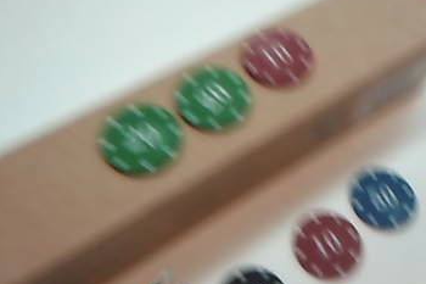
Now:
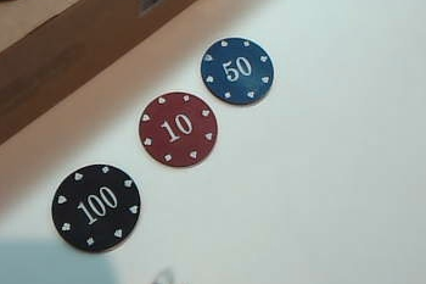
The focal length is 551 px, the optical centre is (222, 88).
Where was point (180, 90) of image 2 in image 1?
[332, 212]
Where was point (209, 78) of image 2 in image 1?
[358, 204]
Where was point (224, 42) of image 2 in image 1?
[373, 172]
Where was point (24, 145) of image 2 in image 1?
[201, 241]
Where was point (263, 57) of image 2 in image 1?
[408, 191]
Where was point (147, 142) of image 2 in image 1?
[301, 254]
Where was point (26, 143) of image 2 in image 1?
[202, 239]
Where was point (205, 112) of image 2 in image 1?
[352, 235]
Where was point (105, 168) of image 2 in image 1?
[263, 272]
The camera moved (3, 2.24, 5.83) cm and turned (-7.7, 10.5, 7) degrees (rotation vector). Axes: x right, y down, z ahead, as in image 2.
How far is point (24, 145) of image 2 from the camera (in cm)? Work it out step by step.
Match in image 1: (201, 241)
Lens distortion: small
Corrected for the turn = (201, 241) rotated by (7.7, -10.5, -7) degrees = (115, 174)
Parallax in x = 115 - 24 = 91 px
Pixels from centre = 115 - 222 = -107 px
Depth = (focal length * move right - pixels from centre * move ahead) / parallax = (551 * 3 - (-107) * 5.83) / 91 = (1653 - (-623.81)) / 91 = 2276.81 / 91 = 25.0 cm
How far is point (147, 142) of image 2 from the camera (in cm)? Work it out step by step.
Match in image 1: (301, 254)
Lens distortion: small
Corrected for the turn = (301, 254) rotated by (7.7, -10.5, -7) degrees = (213, 170)
Parallax in x = 213 - 147 = 66 px
Pixels from centre = 213 - 222 = -9 px
Depth = (focal length * move right - pixels from centre * move ahead) / parallax = (551 * 3 - (-9) * 5.83) / 66 = (1653 - (-52.47)) / 66 = 1705.47 / 66 = 25.8 cm
